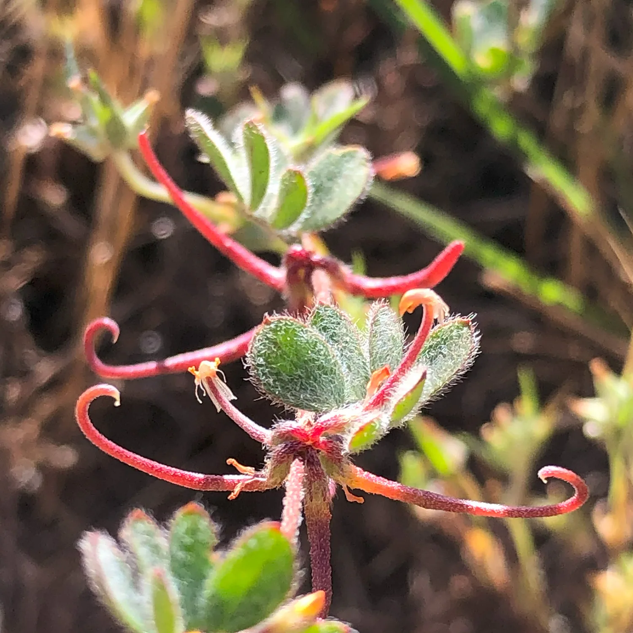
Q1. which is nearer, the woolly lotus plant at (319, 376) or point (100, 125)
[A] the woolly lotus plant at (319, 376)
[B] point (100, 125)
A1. [A] the woolly lotus plant at (319, 376)

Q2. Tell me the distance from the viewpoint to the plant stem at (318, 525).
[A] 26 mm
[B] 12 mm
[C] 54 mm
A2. [C] 54 mm

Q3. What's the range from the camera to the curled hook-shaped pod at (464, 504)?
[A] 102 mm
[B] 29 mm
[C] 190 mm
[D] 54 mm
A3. [D] 54 mm

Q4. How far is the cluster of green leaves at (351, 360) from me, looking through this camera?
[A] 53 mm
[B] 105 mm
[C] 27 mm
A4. [A] 53 mm

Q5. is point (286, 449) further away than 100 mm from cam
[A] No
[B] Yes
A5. [A] No

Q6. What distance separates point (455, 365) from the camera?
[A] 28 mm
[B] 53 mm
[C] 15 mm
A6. [B] 53 mm

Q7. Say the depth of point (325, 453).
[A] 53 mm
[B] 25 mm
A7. [A] 53 mm

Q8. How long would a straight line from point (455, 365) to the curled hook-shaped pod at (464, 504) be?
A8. 7 mm

